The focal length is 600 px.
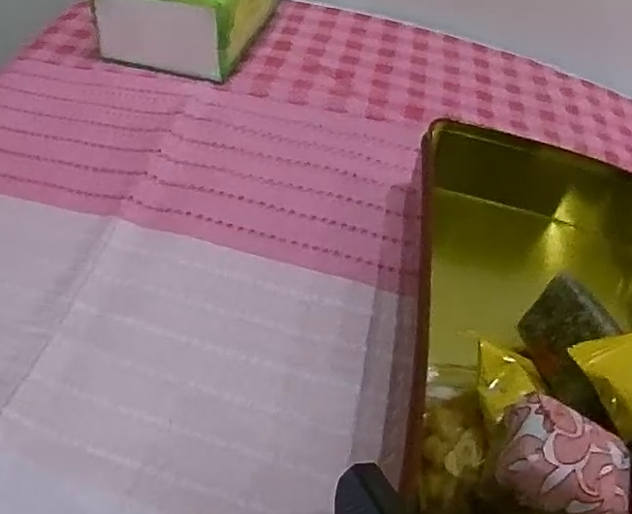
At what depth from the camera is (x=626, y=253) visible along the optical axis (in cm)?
32.5

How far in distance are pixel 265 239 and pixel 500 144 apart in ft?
0.441

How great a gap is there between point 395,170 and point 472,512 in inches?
7.99

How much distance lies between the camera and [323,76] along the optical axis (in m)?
0.403

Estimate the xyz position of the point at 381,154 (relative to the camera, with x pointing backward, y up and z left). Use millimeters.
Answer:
(-351, 60, -40)

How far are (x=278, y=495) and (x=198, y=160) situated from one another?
19.1 cm

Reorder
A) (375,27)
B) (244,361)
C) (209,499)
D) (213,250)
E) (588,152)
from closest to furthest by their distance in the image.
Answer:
1. (209,499)
2. (244,361)
3. (213,250)
4. (588,152)
5. (375,27)

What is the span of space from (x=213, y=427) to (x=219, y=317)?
0.053m

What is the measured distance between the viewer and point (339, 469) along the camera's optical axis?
21.8 cm

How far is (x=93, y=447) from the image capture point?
0.206m

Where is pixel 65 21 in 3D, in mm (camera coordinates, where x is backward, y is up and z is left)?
(-426, 196, 190)

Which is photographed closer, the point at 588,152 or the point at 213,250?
the point at 213,250

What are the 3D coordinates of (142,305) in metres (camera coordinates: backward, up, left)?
(-0.254, -0.021, 0.076)

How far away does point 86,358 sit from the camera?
0.231 meters

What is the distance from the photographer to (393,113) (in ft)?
1.252

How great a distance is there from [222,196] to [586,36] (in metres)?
0.357

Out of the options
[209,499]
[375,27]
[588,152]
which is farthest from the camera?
[375,27]

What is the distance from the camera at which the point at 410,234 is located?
310mm

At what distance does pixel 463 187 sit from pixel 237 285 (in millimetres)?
141

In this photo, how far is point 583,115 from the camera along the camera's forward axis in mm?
428

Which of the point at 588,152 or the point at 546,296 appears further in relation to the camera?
the point at 588,152

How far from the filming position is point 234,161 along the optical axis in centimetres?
32.8
